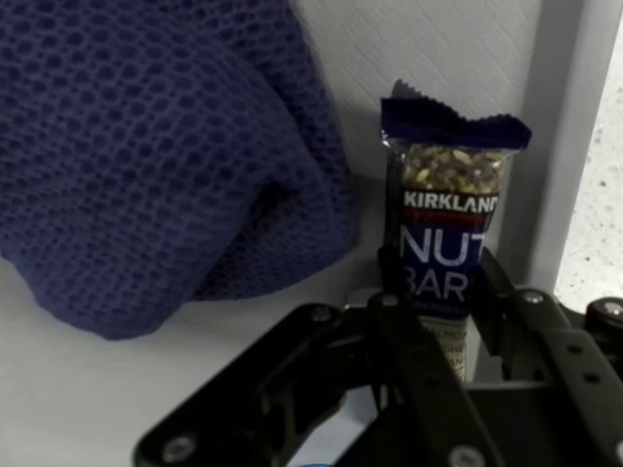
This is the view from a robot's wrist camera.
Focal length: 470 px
point 583,397 observed depth ... 78 millimetres
the tray at pixel 422,52 observed depth ... 164 millimetres
the rumpled navy cloth at pixel 156,162 observed depth ... 119 millimetres
